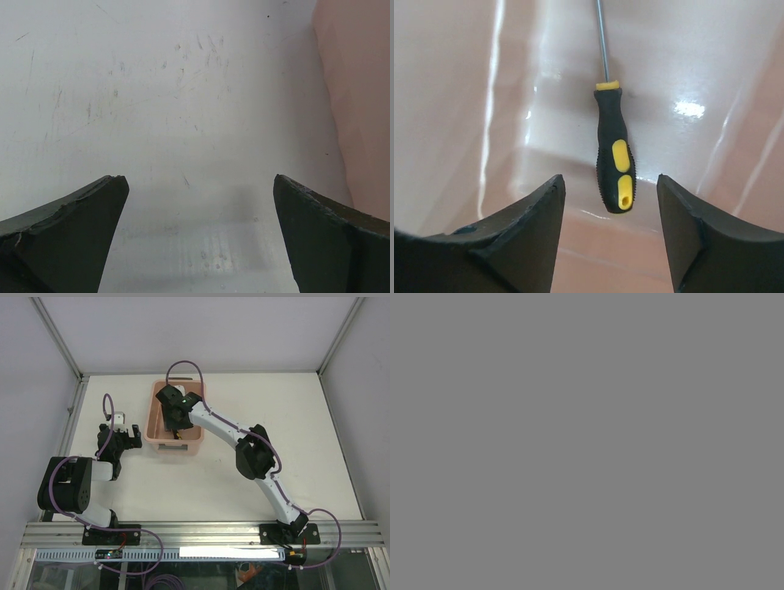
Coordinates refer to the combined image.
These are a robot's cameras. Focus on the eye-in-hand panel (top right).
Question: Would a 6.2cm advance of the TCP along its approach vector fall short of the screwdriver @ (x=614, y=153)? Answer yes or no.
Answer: No.

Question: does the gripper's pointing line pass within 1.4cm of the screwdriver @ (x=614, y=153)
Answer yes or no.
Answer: No.

